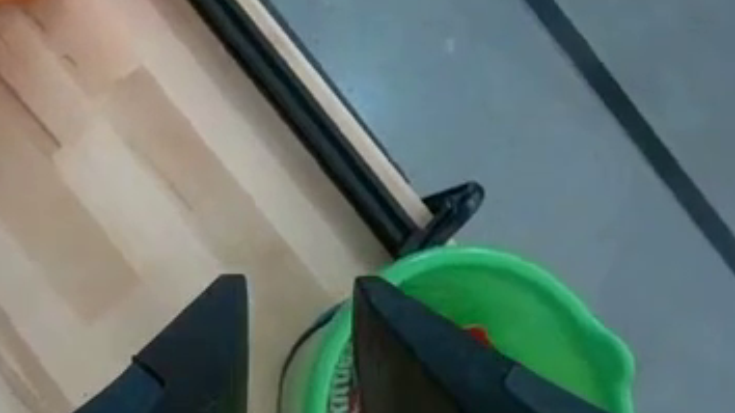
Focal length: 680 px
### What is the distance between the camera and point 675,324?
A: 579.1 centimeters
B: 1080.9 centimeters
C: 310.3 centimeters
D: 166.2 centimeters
D

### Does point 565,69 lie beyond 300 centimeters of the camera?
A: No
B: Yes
A

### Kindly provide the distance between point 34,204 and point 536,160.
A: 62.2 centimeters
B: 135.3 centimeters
B

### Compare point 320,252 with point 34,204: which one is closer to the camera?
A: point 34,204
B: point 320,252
A

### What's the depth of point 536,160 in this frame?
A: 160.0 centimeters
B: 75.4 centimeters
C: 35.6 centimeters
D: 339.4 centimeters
A

